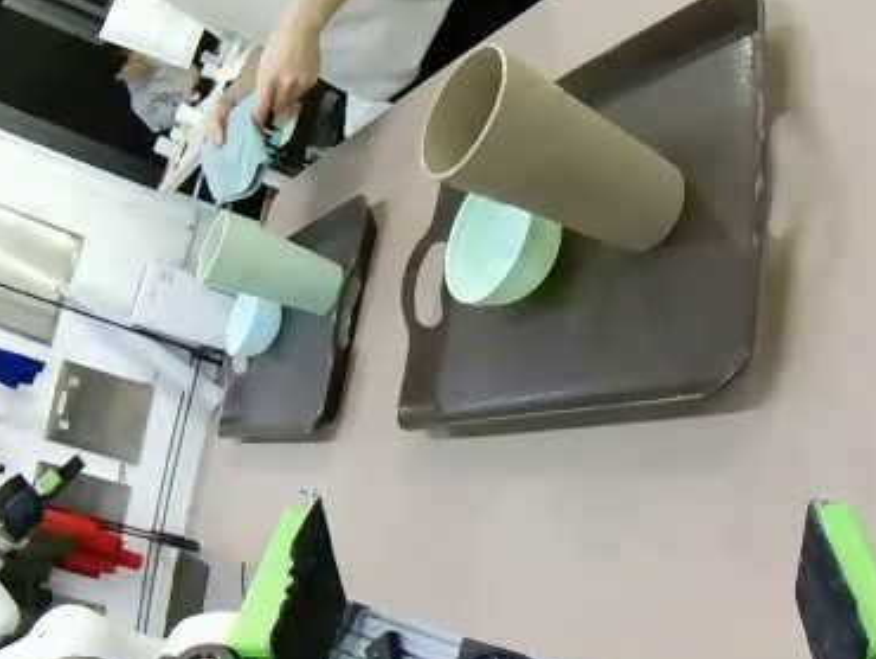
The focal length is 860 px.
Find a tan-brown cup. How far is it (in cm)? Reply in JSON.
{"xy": [510, 138], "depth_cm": 46.5}
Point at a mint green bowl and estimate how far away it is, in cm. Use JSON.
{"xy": [500, 252], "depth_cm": 62.8}
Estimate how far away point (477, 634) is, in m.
0.593
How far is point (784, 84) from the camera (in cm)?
52.2
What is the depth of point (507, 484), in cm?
62.0
